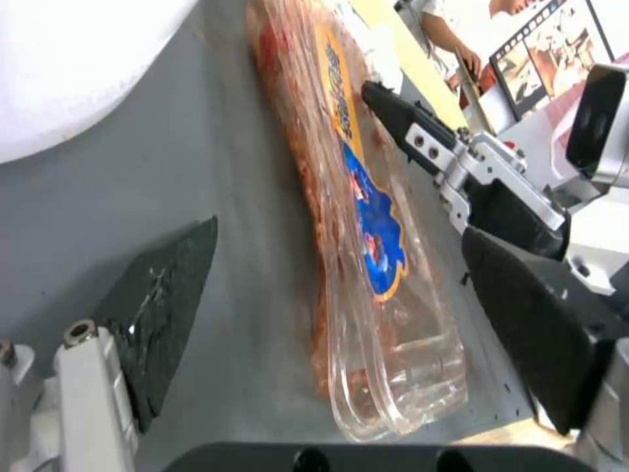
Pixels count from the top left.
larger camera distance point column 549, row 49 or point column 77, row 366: point column 549, row 49
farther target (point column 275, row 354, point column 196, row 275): point column 275, row 354
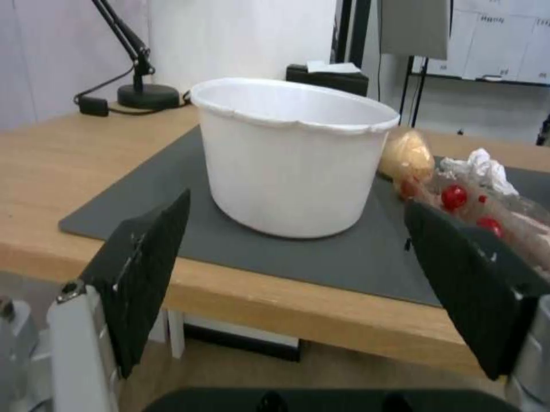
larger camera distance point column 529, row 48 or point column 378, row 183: point column 529, row 48
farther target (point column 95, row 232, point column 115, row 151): point column 115, row 151
